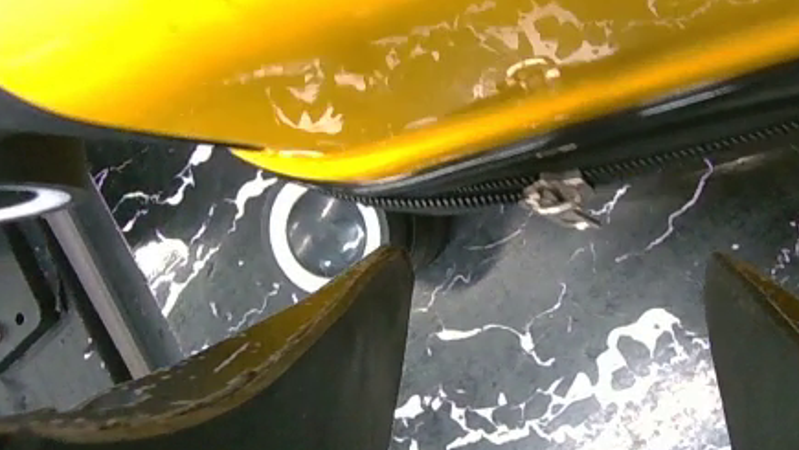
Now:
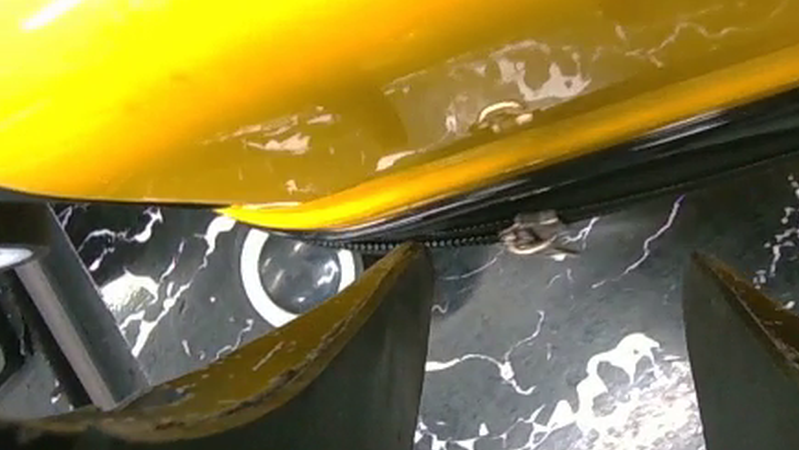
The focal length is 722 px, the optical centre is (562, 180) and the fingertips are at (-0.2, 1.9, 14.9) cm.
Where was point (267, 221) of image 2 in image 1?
[296, 171]
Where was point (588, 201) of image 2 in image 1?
[613, 161]
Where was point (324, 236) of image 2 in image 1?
[351, 189]
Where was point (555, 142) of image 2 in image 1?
[581, 99]
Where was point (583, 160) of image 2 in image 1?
[607, 119]
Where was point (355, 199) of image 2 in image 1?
[381, 150]
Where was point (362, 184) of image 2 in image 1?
[388, 136]
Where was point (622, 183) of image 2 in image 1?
[646, 144]
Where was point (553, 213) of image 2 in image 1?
[578, 173]
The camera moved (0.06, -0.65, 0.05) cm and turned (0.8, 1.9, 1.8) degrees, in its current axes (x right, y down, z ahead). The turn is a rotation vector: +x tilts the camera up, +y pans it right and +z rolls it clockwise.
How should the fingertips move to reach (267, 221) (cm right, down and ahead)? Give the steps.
Same point in image 1: (296, 171)
Lens distortion: small
Corrected for the turn = (296, 171) rotated by (-0.8, -1.9, -1.8) degrees = (268, 190)
Disparity in y = 190 − 221 = -31 px
Pixels from centre = 190 − 180 = 10 px
Depth = (focal length × move down − pixels from centre × move ahead) ÷ disparity = (722 × (-0.65) − 10 × 0.05) ÷ (-31) = (-469.3 − 0.5) ÷ (-31) = -469.8 ÷ (-31) = 15.2 cm
Right of the camera = (x − centre x) × depth ÷ focal length = (267 − 562) × 15.2 ÷ 722 = -6.2 cm
Down from the camera = (y − centre y) × depth ÷ focal length = (221 − 180) × 15.2 ÷ 722 = 0.9 cm
From the fingertips = (right, down, depth) − fingertips = (-6.2, 0.9, 15.2) − (-0.2, 1.9, 14.9) = (-6.0, -1.0, 0.3) cm
If I closed now, would that point be between the fingertips? no
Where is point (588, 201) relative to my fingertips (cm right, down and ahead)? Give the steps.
Same point in image 1: (613, 161)
Lens distortion: small
Corrected for the turn = (613, 161) rotated by (-0.8, -1.9, -1.8) degrees = (589, 170)
Disparity in y = 170 − 201 = -31 px
Pixels from centre = 170 − 180 = -10 px
Depth = (focal length × move down − pixels from centre × move ahead) ÷ disparity = (722 × (-0.65) − (-10) × 0.05) ÷ (-31) = (-469.3 − (-0.5)) ÷ (-31) = -468.8 ÷ (-31) = 15.1 cm
Right of the camera = (x − centre x) × depth ÷ focal length = (588 − 562) × 15.1 ÷ 722 = 0.5 cm
Down from the camera = (y − centre y) × depth ÷ focal length = (201 − 180) × 15.1 ÷ 722 = 0.4 cm
From the fingertips = (right, down, depth) − fingertips = (0.5, 0.4, 15.1) − (-0.2, 1.9, 14.9) = (0.7, -1.5, 0.2) cm
If I closed now, would that point be between the fingertips? maybe
